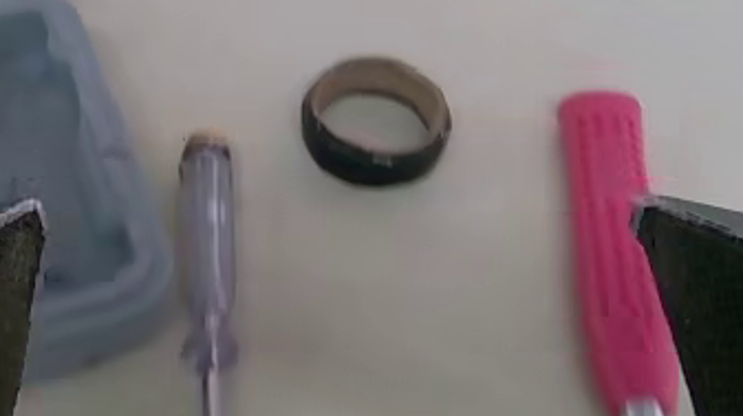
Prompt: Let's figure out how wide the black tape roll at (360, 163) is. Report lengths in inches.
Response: Approximately 1.6 inches

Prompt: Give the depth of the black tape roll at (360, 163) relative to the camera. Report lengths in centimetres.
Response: Approximately 22.6 centimetres

